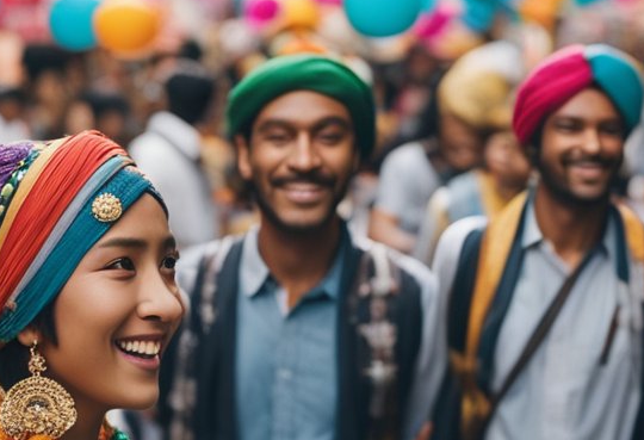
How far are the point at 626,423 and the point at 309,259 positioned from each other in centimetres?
99

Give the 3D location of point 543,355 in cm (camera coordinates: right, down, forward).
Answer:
(61, 37, 392)

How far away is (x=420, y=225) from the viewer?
25.9 ft

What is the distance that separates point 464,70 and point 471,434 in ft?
13.3

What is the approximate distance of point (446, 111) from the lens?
7.58 metres

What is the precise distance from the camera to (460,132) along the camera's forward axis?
24.6ft

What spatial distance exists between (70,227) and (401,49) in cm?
1366

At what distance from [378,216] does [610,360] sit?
4.05 metres

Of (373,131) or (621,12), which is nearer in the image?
(373,131)

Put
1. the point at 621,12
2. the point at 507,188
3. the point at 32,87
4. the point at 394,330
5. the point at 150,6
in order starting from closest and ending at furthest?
the point at 394,330
the point at 507,188
the point at 150,6
the point at 32,87
the point at 621,12

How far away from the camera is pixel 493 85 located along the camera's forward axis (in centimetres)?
757

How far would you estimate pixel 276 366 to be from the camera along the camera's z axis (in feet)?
12.2

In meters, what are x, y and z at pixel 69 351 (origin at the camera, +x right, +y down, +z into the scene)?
(-0.38, 0.20, 2.17)

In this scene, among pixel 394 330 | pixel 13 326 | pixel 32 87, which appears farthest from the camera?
pixel 32 87

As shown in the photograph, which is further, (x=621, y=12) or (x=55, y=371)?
(x=621, y=12)

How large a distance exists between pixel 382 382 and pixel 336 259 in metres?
0.39

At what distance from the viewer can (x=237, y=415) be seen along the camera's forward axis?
367 cm

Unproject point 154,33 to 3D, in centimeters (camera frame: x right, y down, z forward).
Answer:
(-98, -108, 849)

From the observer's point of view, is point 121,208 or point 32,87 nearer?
point 121,208

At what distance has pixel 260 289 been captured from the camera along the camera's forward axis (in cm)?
382

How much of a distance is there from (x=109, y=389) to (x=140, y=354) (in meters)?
0.07

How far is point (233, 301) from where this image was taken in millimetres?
3775

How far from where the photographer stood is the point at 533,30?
1386cm
